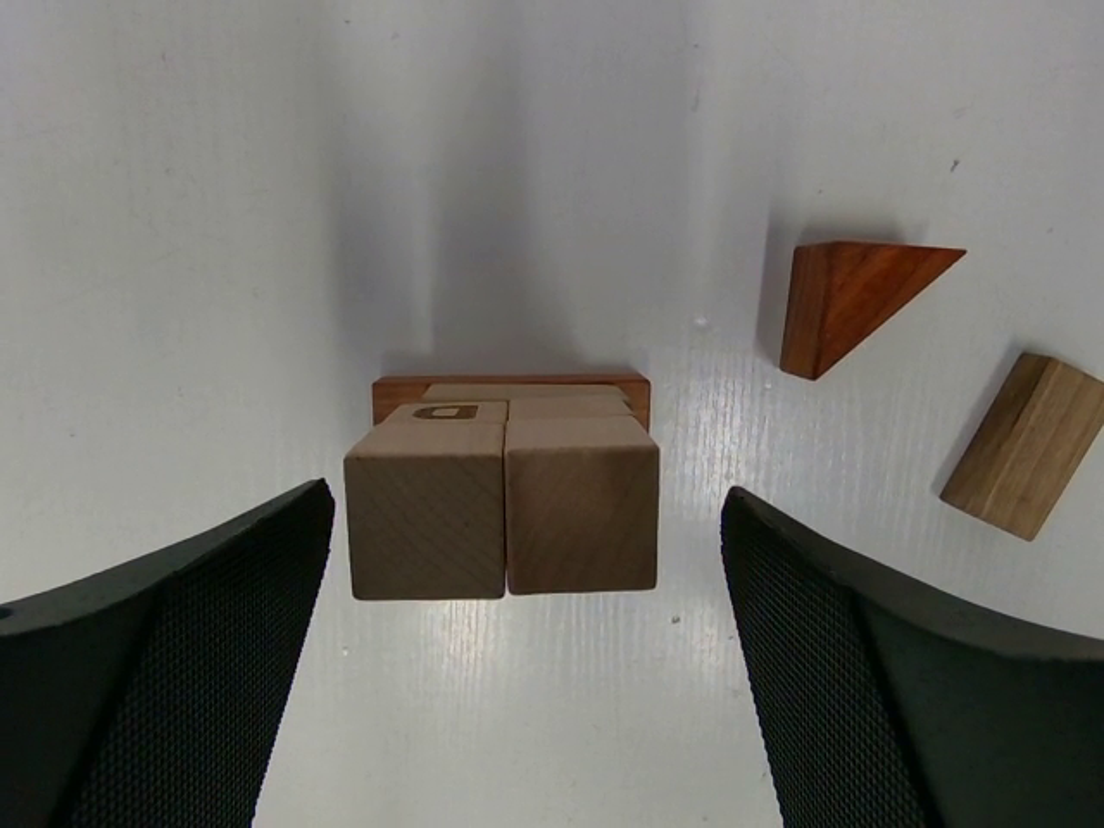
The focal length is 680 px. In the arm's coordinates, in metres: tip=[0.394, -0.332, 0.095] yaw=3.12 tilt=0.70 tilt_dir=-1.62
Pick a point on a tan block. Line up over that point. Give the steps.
Tan block: pixel (580, 475)
Going straight down, the gripper lands at: (522, 498)
Error right in the image ~ 0.012 m
Error up in the image ~ 0.011 m
Image right, in the arm's axes = (cos(yaw), sin(yaw)) = (cos(3.12), sin(3.12)) = (-1.000, 0.022)
Image up, in the arm's axes = (-sin(yaw), cos(yaw)) = (-0.022, -1.000)
Move = error right * image right + error up * image up = 0.012 * (-1.000, 0.022) + 0.011 * (-0.022, -1.000) = (-0.012, -0.011) m
Target = tip + move = (0.394, -0.332) + (-0.012, -0.011) = (0.382, -0.343) m
Length of the move = sqrt((-0.012)**2 + (-0.011)**2) = 0.016 m
Already lined up (within 0.02 m)? 0.016 < 0.02, so yes
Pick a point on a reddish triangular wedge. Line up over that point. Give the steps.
Reddish triangular wedge: pixel (849, 285)
Going straight down, the gripper lands at: (522, 498)
Error right in the image ~ 0.096 m
Error up in the image ~ 0.048 m
Image right, in the arm's axes = (cos(yaw), sin(yaw)) = (cos(3.12), sin(3.12)) = (-1.000, 0.022)
Image up, in the arm's axes = (-sin(yaw), cos(yaw)) = (-0.022, -1.000)
Move = error right * image right + error up * image up = 0.096 * (-1.000, 0.022) + 0.048 * (-0.022, -1.000) = (-0.097, -0.046) m
Target = tip + move = (0.394, -0.332) + (-0.097, -0.046) = (0.297, -0.378) m
Length of the move = sqrt((-0.097)**2 + (-0.046)**2) = 0.107 m
Already lined up (within 0.02 m)? 0.107 >= 0.02, so no
